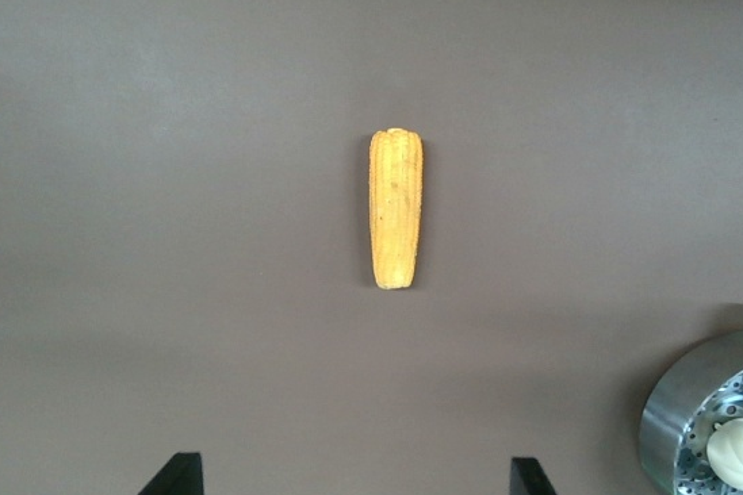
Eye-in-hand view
In this wrist-cam shot, is the corn at pixel <397, 148> on the left or the right side of the fingers?
right
How much reach is still needed along the approach axis to get level with the corn at pixel <397, 148> (centimeters)? A rough figure will do. Just the number.
35
My camera shows the corn at pixel <397, 148>; should I move up or down in this frame to point straight at it?
up
